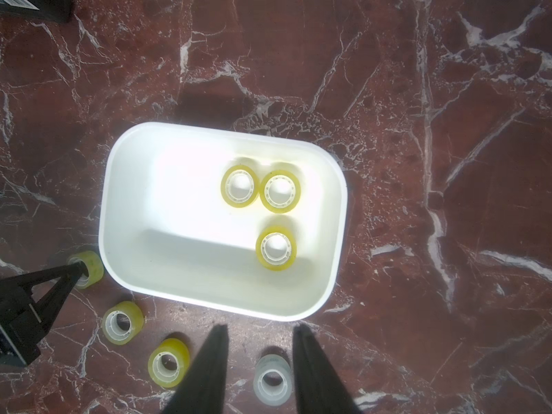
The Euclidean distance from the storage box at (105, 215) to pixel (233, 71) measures 216 mm.
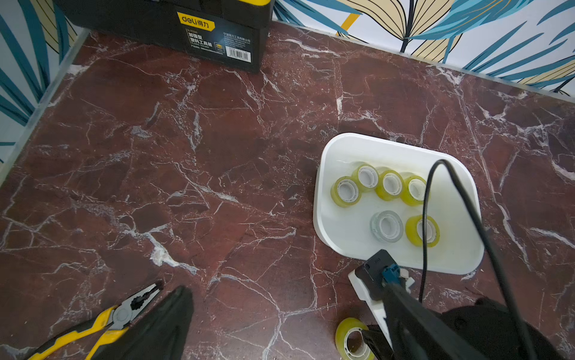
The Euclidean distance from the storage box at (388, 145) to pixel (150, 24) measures 413 mm.
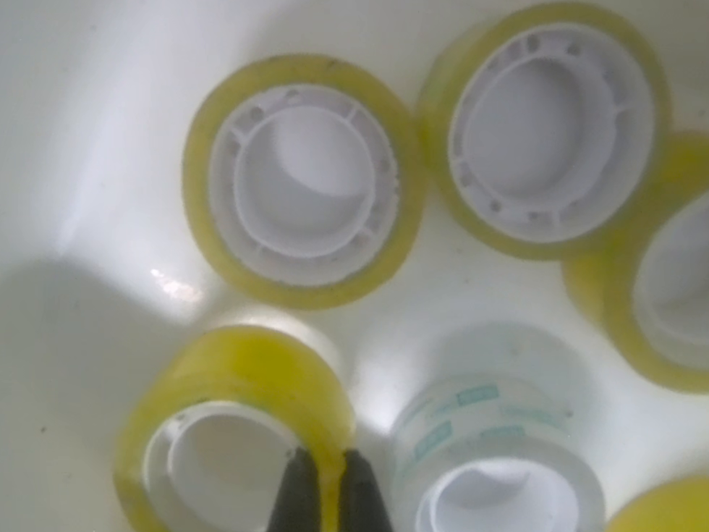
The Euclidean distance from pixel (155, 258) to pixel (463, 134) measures 71 mm.
